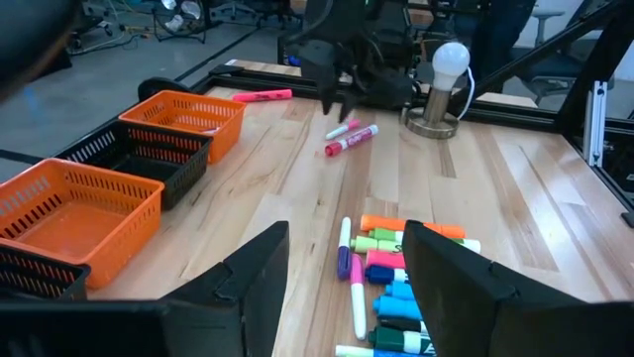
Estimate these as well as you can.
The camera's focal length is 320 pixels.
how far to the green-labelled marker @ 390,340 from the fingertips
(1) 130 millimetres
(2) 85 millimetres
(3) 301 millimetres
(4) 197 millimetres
4
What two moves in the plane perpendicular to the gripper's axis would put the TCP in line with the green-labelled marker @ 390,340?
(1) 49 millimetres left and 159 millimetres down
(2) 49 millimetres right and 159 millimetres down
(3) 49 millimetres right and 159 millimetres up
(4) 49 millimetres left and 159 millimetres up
2
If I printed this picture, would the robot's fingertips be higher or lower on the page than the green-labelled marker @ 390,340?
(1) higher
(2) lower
1
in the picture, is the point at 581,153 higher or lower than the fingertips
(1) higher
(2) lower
1
